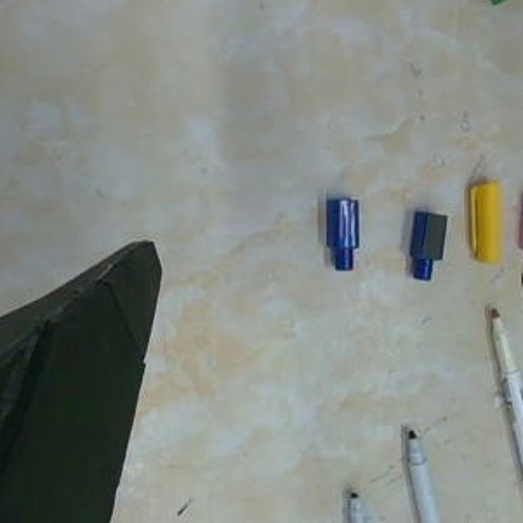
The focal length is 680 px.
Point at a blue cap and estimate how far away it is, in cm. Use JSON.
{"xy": [343, 211], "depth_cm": 31.5}
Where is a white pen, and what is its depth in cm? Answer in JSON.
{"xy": [513, 383], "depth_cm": 34.7}
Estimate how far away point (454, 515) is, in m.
0.343
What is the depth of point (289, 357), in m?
0.316
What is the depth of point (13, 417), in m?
0.085
